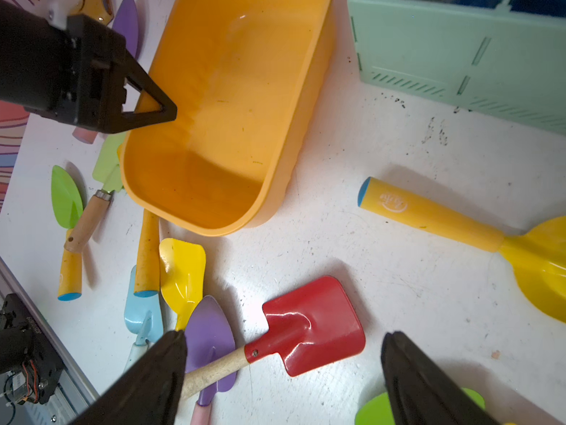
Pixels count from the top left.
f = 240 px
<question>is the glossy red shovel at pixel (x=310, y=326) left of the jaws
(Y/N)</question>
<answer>N.</answer>
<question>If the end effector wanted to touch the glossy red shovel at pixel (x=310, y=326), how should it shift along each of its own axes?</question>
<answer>Right: 1.8 cm; down: 10.6 cm; forward: 9.5 cm.</answer>
